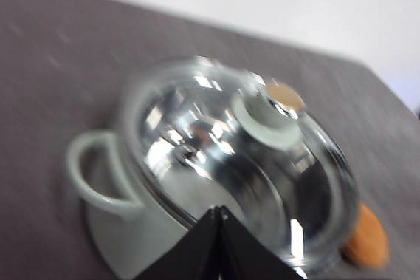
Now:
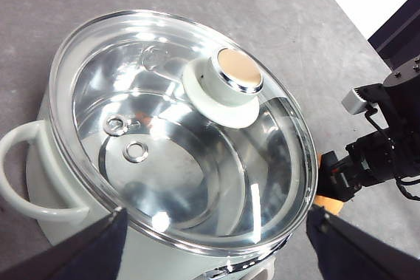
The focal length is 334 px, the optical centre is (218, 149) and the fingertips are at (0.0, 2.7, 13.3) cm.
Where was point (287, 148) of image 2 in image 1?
[323, 170]
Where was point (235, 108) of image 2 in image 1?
[277, 131]
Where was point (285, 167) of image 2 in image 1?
[321, 191]
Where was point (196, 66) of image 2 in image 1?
[245, 98]
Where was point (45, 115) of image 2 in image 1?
[114, 129]
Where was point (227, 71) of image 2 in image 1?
[274, 97]
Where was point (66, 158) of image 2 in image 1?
[129, 160]
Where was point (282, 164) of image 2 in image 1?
[318, 189]
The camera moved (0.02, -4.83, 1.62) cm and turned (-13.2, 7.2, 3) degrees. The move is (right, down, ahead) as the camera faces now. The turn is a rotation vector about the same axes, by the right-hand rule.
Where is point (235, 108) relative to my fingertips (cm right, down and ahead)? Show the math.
Match in image 1: (277, 131)
Lens distortion: small
With the camera's turn undone = (277, 131) rotated by (13.2, -7.2, -3) degrees = (233, 50)
Parallax in y = 50 - 108 = -58 px
Pixels from centre = 50 - 149 = -99 px
Depth = (focal length × move down - pixels from centre × move ahead) / parallax = (334 × (-4.83) - (-99) × 1.62) / (-58) = (-1613.22 - (-160.38)) / (-58) = -1452.84 / (-58) = 25.0 cm
Right of the camera = (x - centre x) × depth / focal length = (235 - 218) × 25.0 / 334 = 1.3 cm
Down from the camera = (y - centre y) × depth / focal length = (108 - 149) × 25.0 / 334 = -3.1 cm
Offset = (right, down, depth) - fingertips = (1.3, -3.1, 25.0) - (0.0, 2.7, 13.3) = (1.3, -5.8, 11.7) cm
Between the fingers? no
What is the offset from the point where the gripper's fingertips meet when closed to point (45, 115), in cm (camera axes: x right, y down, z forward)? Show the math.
Match in image 1: (114, 129)
Lens distortion: small
With the camera's turn undone = (114, 129) rotated by (13.2, -7.2, -3) degrees = (57, 53)
Parallax in y = 53 - 115 = -62 px
Pixels from centre = 53 - 149 = -96 px
Depth = (focal length × move down - pixels from centre × move ahead) / parallax = (334 × (-4.83) - (-96) × 1.62) / (-62) = (-1613.22 - (-155.52)) / (-62) = -1457.7 / (-62) = 23.5 cm
Right of the camera = (x - centre x) × depth / focal length = (45 - 218) × 23.5 / 334 = -12.2 cm
Down from the camera = (y - centre y) × depth / focal length = (115 - 149) × 23.5 / 334 = -2.4 cm
Offset = (right, down, depth) - fingertips = (-12.2, -2.4, 23.5) - (0.0, 2.7, 13.3) = (-12.2, -5.1, 10.2) cm
Between the fingers? no
